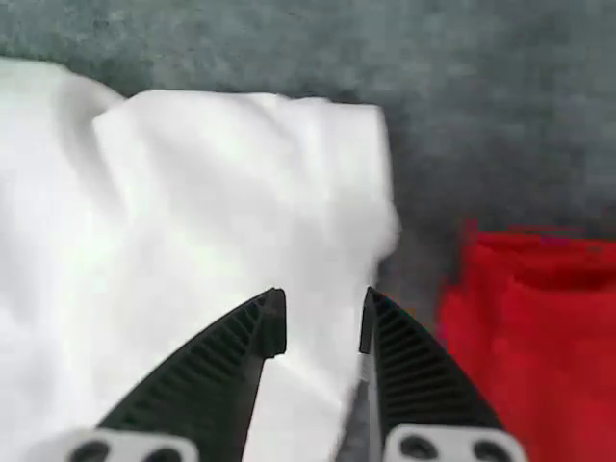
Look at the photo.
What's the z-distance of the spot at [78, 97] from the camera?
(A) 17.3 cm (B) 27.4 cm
A
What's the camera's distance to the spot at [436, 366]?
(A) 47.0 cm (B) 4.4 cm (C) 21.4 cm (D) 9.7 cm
D
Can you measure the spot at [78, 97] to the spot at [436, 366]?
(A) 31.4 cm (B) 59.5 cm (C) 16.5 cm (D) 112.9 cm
C
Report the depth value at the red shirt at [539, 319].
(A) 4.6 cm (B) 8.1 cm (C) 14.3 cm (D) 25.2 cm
C
